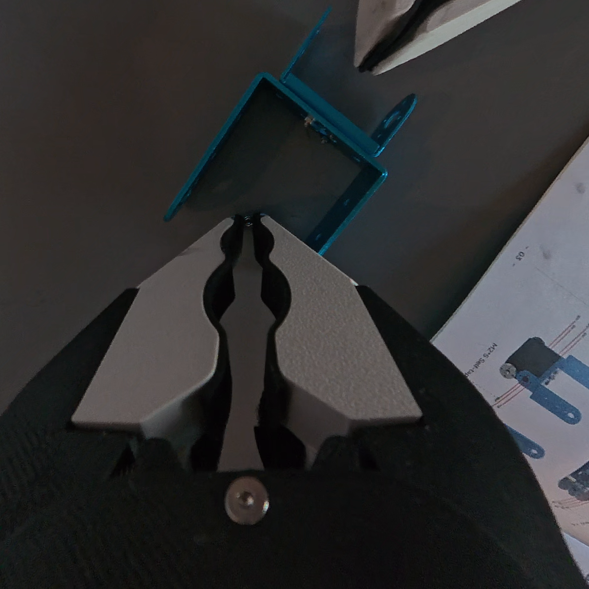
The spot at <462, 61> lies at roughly 13.6 centimetres from the camera.
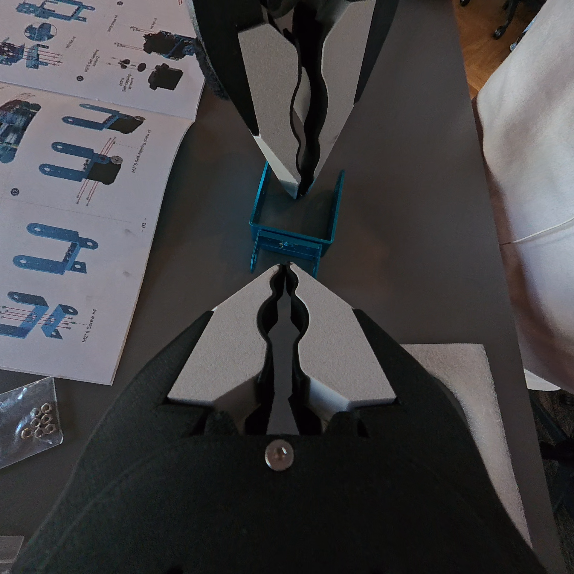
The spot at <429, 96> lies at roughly 22.6 centimetres from the camera.
